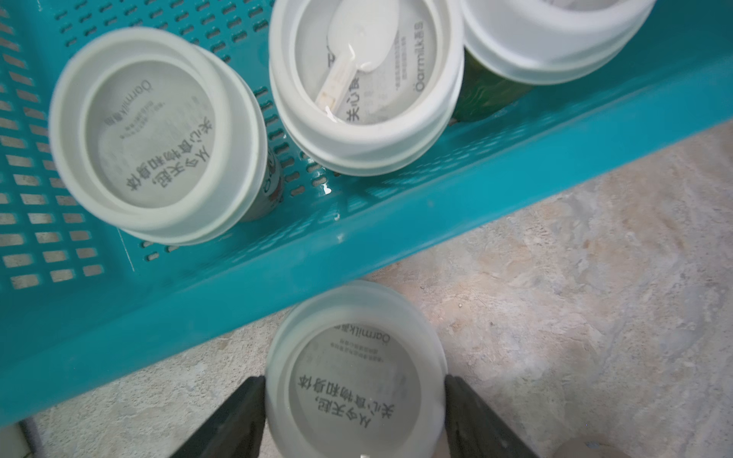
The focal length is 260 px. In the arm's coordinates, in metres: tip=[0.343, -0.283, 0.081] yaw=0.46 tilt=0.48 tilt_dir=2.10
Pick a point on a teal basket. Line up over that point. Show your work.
Teal basket: pixel (510, 159)
Going straight down, the gripper lands at: (357, 383)
Gap right in the image ≈ 0.046 m
Gap up in the image ≈ 0.073 m
Image right, in the arm's axes = (cos(yaw), sin(yaw)) = (cos(0.46), sin(0.46)) = (0.896, 0.444)
Image up, in the arm's axes = (-sin(yaw), cos(yaw)) = (-0.444, 0.896)
Move = gap right · image right + gap up · image up = 0.046 · (0.896, 0.444) + 0.073 · (-0.444, 0.896) = (0.009, 0.086) m
New position = tip + move = (0.343, -0.283) + (0.009, 0.086) = (0.352, -0.197) m
Length of the move = √(0.009² + 0.086²) = 0.086 m
Lined up before moving (within 0.02 m)? 0.086 ≥ 0.02, so no
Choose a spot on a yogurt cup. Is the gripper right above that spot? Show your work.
Yogurt cup: pixel (164, 159)
Going straight down, the gripper lands at: (357, 383)
Gap right in the image ≈ -0.068 m
Gap up in the image ≈ 0.077 m
Image right, in the arm's axes = (cos(yaw), sin(yaw)) = (cos(0.46), sin(0.46)) = (0.896, 0.444)
Image up, in the arm's axes = (-sin(yaw), cos(yaw)) = (-0.444, 0.896)
Move = gap right · image right + gap up · image up = -0.068 · (0.896, 0.444) + 0.077 · (-0.444, 0.896) = (-0.095, 0.039) m
New position = tip + move = (0.343, -0.283) + (-0.095, 0.039) = (0.248, -0.244) m
Length of the move = √((-0.095)² + 0.039²) = 0.103 m
Lined up (within 0.02 m)? 0.103 ≥ 0.02, so no
